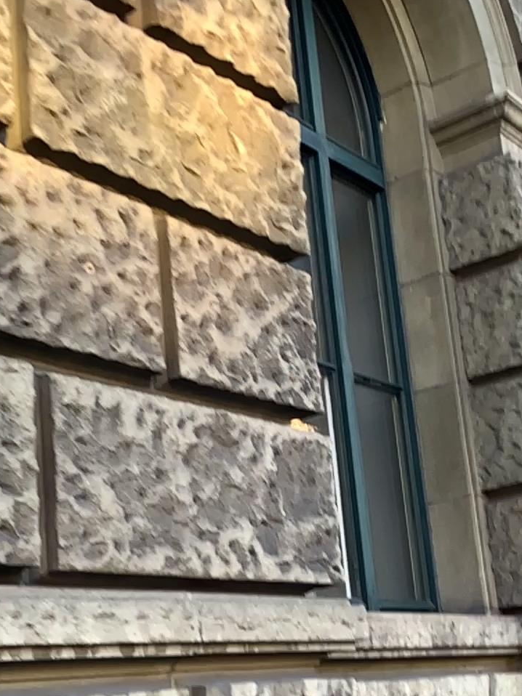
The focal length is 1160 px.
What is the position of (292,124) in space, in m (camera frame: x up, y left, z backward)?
(0.70, -0.10, -3.70)

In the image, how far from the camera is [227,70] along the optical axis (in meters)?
3.47

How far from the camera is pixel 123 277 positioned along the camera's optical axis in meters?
2.87

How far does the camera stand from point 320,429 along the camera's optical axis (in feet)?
11.0

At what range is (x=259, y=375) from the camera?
3231mm

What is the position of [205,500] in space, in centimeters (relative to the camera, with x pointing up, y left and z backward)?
(-39, 14, -290)

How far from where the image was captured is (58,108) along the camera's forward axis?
112 inches

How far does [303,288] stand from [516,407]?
173 centimetres

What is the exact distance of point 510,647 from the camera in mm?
4433

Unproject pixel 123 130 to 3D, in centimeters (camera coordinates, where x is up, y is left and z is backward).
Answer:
(56, 35, -302)

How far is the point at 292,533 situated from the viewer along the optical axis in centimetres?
315

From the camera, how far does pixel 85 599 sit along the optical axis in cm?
246

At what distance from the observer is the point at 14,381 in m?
2.49
